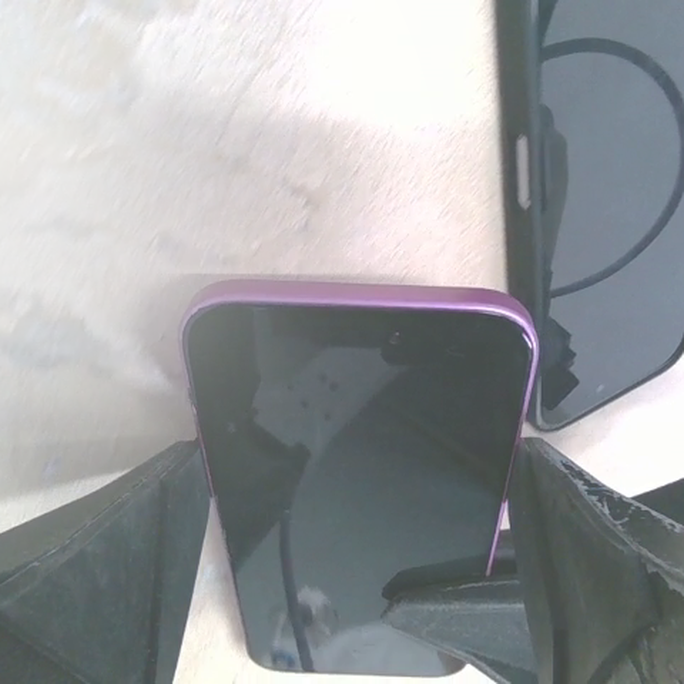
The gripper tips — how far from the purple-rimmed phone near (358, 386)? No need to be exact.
approx. 1 in
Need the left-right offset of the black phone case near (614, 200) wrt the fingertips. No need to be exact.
right 3 in
